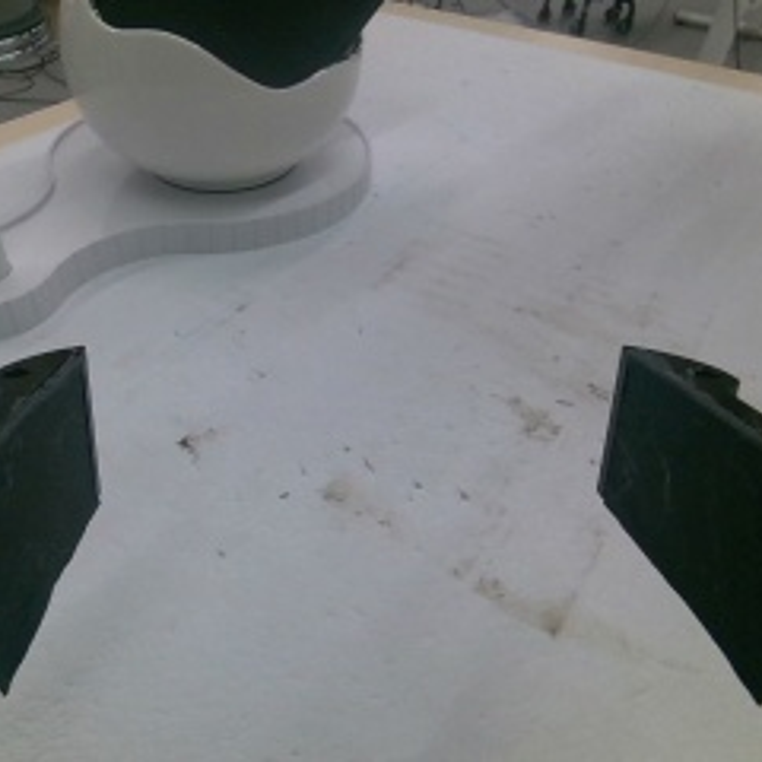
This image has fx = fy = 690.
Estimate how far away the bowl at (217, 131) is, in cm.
29.4
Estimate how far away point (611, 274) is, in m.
0.304
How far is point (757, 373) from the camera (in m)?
0.256
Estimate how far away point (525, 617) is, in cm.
18.1
